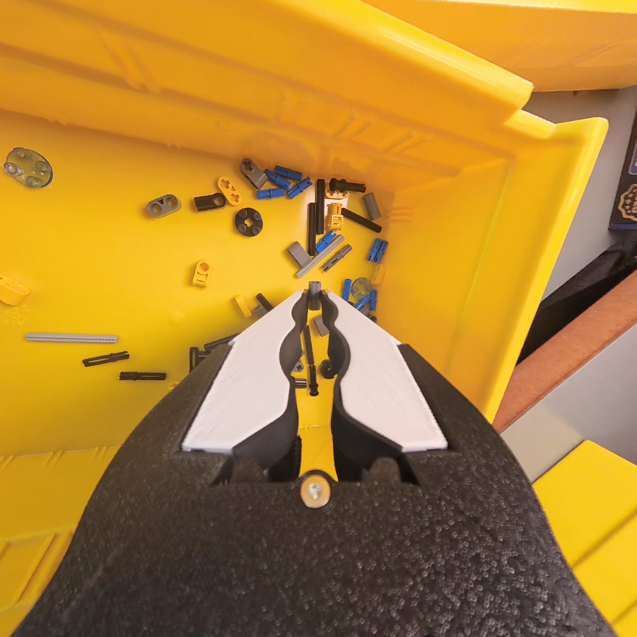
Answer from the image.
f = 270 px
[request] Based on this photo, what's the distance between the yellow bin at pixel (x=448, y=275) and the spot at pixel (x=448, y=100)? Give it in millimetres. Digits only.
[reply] 77
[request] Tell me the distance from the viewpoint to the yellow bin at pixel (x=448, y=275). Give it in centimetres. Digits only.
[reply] 13.7
